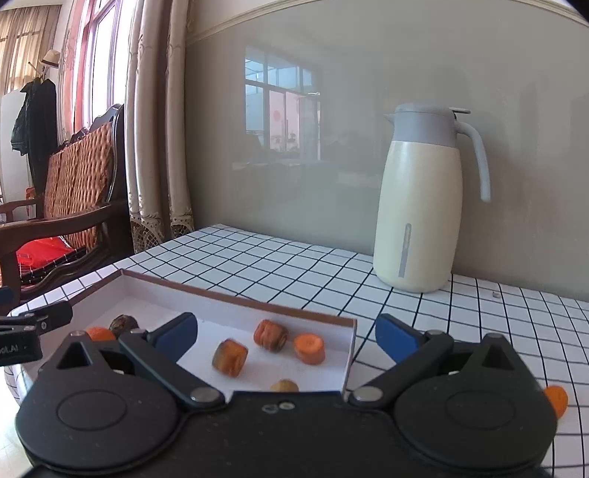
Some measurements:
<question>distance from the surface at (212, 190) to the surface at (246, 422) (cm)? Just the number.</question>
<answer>72.6</answer>
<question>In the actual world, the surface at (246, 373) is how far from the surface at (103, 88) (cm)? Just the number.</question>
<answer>173.7</answer>
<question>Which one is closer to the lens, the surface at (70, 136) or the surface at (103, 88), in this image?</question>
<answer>surface at (103, 88)</answer>
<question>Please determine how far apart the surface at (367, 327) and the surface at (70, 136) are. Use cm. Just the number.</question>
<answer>210.7</answer>
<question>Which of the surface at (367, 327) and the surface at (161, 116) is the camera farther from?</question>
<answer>surface at (161, 116)</answer>
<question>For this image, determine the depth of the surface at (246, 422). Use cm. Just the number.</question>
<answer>4.7</answer>
